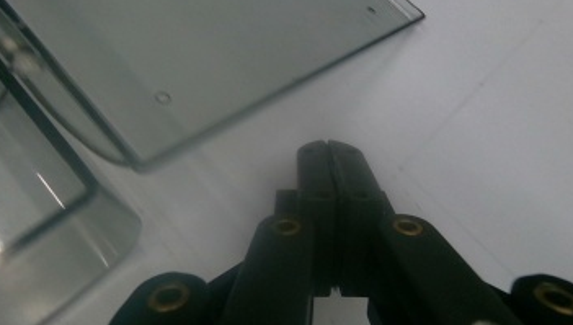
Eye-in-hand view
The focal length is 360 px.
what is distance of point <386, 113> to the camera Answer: ~124 millimeters
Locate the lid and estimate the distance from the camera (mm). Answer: <190, 40>, 123 millimeters
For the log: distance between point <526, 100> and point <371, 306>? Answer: ~108 millimeters
